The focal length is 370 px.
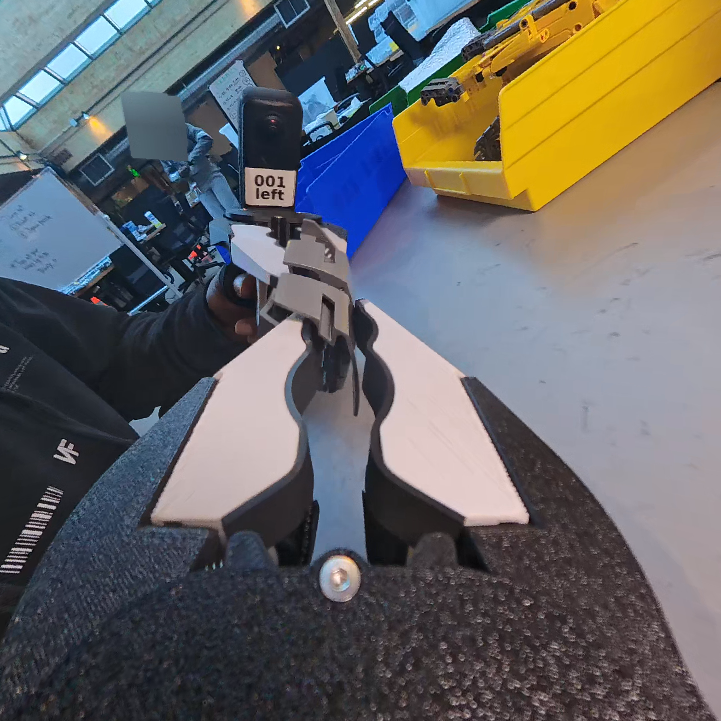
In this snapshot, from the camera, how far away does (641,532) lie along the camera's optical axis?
0.451 feet

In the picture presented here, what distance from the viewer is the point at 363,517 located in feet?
0.658

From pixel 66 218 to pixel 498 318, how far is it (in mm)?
3139

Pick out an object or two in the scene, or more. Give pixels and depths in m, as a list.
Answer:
- brick model [538, 26]: 0.298 m

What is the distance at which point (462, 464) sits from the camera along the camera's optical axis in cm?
7.5

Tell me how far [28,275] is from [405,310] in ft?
10.859

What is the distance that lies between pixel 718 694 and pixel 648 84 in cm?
36.9

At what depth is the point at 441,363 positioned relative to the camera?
0.101 meters

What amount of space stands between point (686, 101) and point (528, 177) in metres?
0.147

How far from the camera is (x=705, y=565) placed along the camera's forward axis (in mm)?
124

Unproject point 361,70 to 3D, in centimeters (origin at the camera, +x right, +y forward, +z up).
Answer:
(1.0, 459.5, 380.0)

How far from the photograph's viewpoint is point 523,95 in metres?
0.253

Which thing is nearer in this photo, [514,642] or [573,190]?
[514,642]

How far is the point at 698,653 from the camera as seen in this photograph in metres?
0.113

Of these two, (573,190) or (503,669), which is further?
(573,190)

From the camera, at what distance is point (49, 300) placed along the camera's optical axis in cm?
34.8

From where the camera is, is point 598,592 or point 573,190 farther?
point 573,190

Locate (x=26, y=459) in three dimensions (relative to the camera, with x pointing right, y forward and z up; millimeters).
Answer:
(-212, 230, -61)
